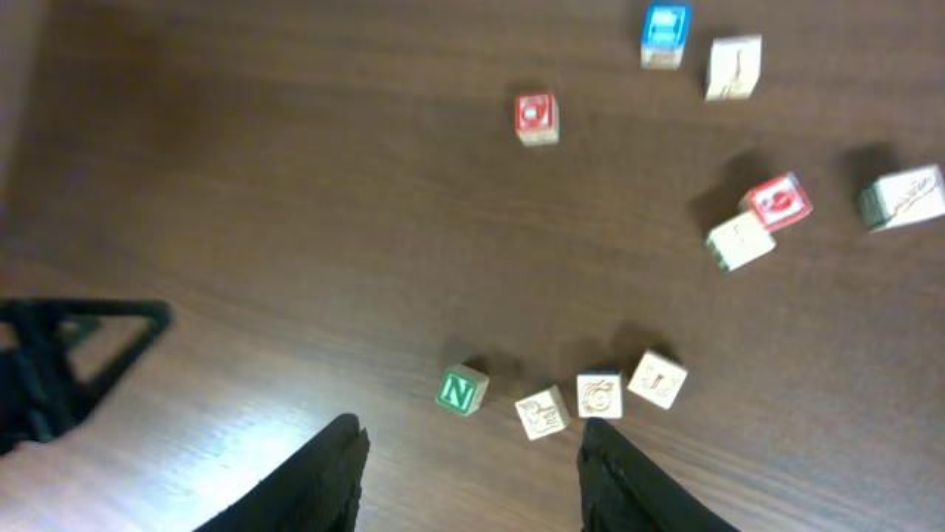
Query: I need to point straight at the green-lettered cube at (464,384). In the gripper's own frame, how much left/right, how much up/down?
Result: Left 0.2 in / down 6.9 in
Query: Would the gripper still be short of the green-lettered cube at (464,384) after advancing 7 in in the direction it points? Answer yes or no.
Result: Yes
